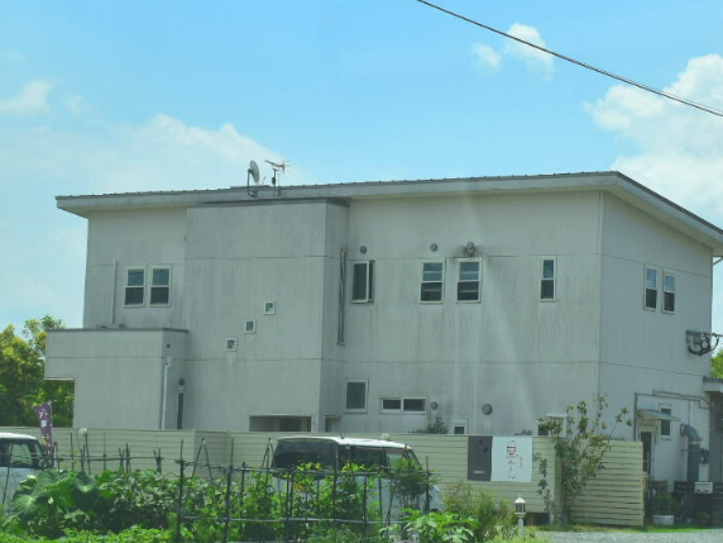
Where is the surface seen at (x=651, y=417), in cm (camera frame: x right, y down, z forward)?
(726, 365, 3545)

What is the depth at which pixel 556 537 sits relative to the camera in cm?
2751

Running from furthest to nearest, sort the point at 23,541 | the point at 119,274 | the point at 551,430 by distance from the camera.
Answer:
1. the point at 119,274
2. the point at 551,430
3. the point at 23,541

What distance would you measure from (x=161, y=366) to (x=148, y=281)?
10.8 ft

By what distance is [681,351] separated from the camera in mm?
37546

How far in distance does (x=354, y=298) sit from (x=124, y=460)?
49.1ft

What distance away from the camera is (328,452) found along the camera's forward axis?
87.9ft

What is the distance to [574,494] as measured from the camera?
105ft

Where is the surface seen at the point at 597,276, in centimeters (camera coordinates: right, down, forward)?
(567, 12, 3425)

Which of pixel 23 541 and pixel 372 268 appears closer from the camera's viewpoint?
pixel 23 541

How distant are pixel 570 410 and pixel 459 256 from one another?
5.07 metres

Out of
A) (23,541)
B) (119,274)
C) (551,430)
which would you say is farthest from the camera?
(119,274)

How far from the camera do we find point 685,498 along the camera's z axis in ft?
114

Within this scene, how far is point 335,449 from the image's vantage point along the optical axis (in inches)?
1040

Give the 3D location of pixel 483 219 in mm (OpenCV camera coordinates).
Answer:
(3077, -1308, 36164)

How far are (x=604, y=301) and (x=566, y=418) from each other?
2.97m

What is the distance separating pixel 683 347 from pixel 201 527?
2139 centimetres

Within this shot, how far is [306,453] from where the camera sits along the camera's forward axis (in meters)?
26.8

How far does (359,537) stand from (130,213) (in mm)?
24115

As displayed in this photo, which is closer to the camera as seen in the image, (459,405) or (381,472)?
(381,472)

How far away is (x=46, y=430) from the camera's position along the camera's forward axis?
98.0 feet

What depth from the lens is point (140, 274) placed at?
134 feet
